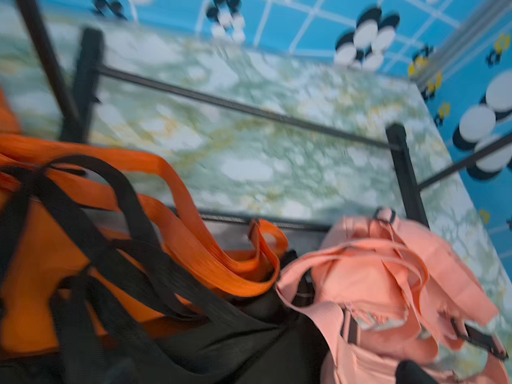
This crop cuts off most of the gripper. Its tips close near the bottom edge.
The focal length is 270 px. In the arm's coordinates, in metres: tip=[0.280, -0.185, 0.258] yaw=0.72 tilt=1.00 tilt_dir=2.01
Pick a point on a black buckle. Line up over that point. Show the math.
Black buckle: pixel (474, 338)
Spot straight below the gripper: (178, 372)
Gap right in the picture ≈ 0.397 m
Gap up in the picture ≈ 0.039 m
Picture right, in the arm's axes = (cos(yaw), sin(yaw)) = (cos(0.72), sin(0.72)) = (0.752, 0.659)
Picture up, in the arm's axes = (-sin(yaw), cos(yaw)) = (-0.659, 0.752)
Move = gap right × picture right + gap up × picture up = 0.397 × (0.752, 0.659) + 0.039 × (-0.659, 0.752) = (0.273, 0.291) m
Goal = tip + move = (0.280, -0.185) + (0.273, 0.291) = (0.553, 0.106) m
Distance to move = √(0.273² + 0.291²) = 0.399 m
Lined up before the move (within 0.02 m)? 0.399 ≥ 0.02, so no
